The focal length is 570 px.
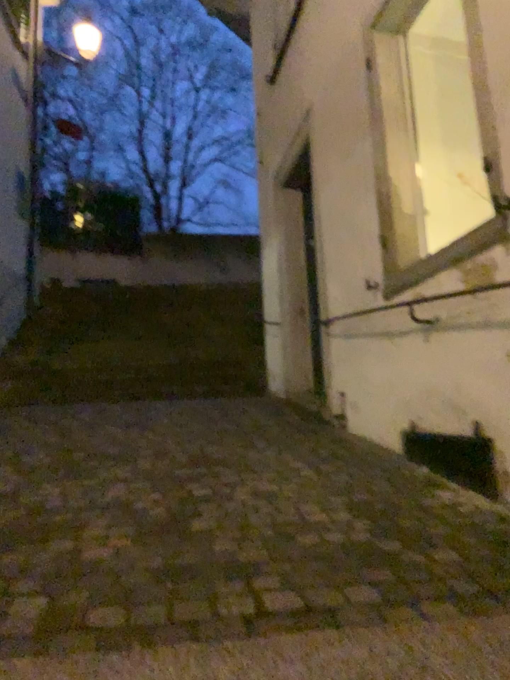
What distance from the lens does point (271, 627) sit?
1335 millimetres

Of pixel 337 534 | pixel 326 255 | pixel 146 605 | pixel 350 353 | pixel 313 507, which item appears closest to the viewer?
pixel 146 605

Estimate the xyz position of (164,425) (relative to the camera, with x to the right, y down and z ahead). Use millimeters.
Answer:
(-702, 727, 4496)

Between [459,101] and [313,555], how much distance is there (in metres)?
3.03

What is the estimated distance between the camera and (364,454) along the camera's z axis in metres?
3.32

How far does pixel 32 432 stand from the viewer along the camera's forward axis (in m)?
4.52

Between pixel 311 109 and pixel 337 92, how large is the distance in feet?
2.50

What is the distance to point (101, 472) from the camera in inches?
116

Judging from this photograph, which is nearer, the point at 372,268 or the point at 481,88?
the point at 481,88

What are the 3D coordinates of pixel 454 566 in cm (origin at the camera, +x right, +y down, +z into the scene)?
(58, 68, 167)

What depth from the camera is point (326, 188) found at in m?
4.39

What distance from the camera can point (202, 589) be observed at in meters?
1.55

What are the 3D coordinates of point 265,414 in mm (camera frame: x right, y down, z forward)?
(100, 696, 4863)

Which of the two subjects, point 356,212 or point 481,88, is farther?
point 356,212

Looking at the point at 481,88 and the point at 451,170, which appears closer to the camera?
the point at 481,88

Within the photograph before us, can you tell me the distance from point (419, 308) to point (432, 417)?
0.56 m

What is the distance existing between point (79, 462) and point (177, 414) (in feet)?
5.72

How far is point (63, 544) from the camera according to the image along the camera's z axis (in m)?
1.95

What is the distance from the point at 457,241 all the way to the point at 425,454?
3.52ft

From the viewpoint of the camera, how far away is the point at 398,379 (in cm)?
320

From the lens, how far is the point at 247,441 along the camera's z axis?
375 cm

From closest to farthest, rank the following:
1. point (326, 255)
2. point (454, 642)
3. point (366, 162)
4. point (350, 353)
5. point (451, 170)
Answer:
1. point (454, 642)
2. point (451, 170)
3. point (366, 162)
4. point (350, 353)
5. point (326, 255)

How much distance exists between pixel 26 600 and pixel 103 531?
1.79ft
